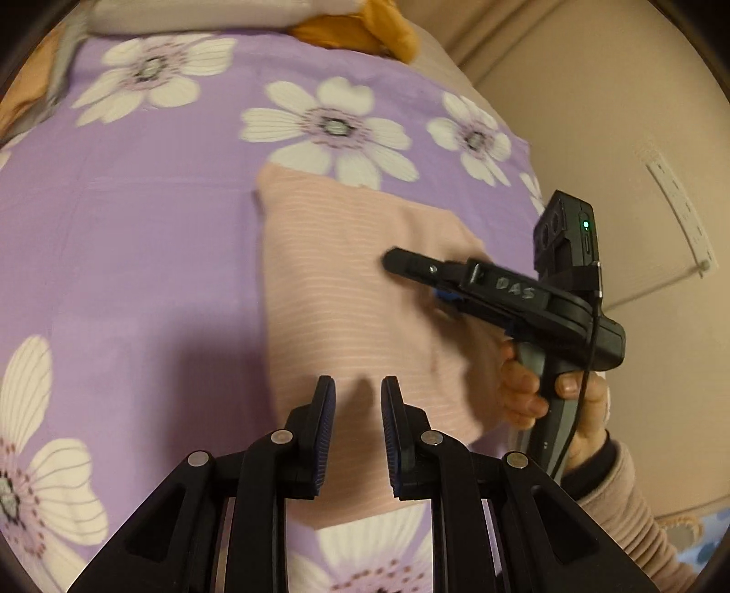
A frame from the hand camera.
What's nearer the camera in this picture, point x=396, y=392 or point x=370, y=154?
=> point x=396, y=392
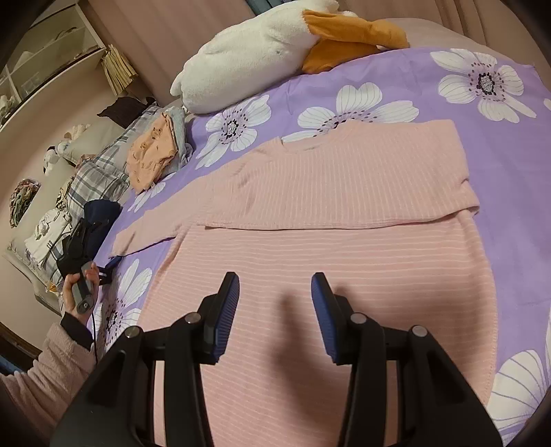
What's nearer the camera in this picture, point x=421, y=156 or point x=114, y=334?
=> point x=421, y=156
